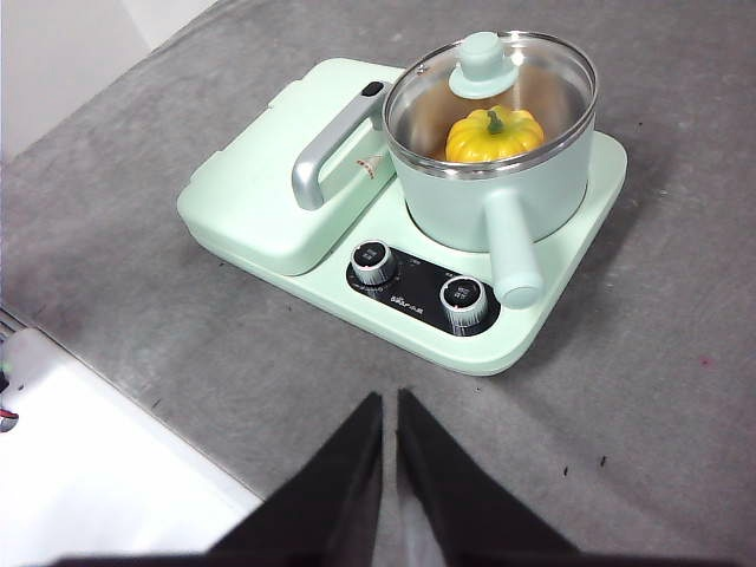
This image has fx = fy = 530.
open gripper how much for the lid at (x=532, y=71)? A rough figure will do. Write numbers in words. ninety-eight millimetres
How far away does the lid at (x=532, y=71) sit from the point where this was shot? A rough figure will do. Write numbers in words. four hundred thirteen millimetres
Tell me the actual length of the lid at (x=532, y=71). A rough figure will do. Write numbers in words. one hundred fifty-one millimetres
